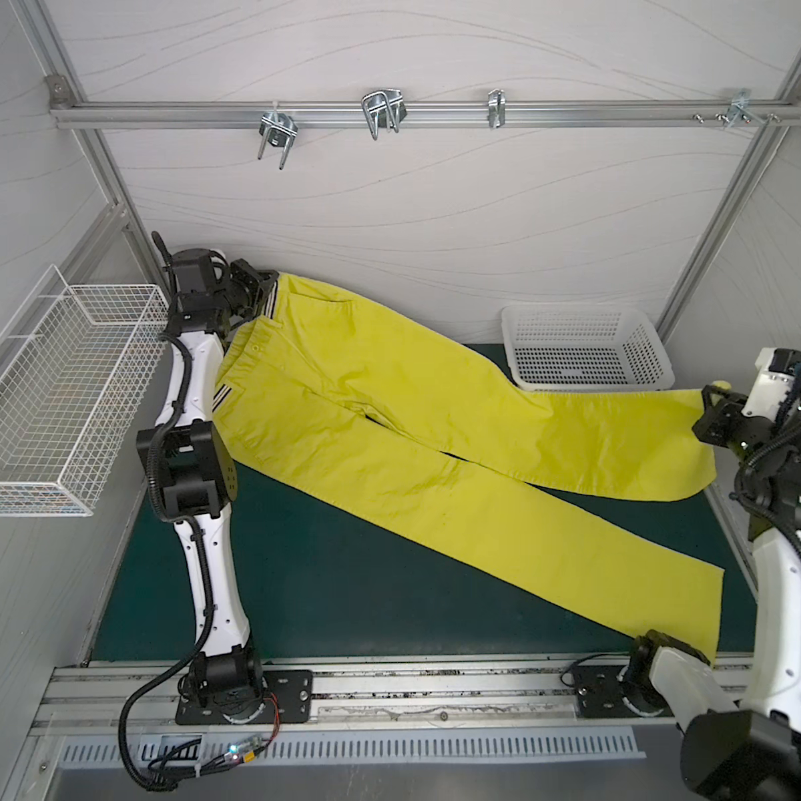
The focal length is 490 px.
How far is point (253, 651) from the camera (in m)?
0.682
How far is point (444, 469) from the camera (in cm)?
100.6
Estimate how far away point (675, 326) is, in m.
1.193
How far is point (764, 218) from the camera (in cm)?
90.6
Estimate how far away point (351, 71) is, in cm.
79.1
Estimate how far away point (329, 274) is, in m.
1.113
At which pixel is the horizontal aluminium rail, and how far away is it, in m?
(63, 114), 0.787 m
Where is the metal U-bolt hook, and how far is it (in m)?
(279, 129), 0.802 m
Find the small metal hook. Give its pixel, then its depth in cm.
(497, 107), 80.3 cm
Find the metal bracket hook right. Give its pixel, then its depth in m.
(741, 110), 0.777 m
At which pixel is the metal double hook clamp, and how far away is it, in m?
(384, 108), 0.782 m
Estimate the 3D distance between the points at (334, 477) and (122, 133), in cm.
74.0
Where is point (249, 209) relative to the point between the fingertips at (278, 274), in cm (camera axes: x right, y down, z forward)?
-6.6, -13.9, 2.9
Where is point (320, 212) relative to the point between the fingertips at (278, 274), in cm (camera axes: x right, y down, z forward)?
7.7, -13.4, 3.2
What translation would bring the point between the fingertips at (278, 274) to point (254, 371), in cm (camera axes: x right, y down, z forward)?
-7.5, 18.6, 9.0
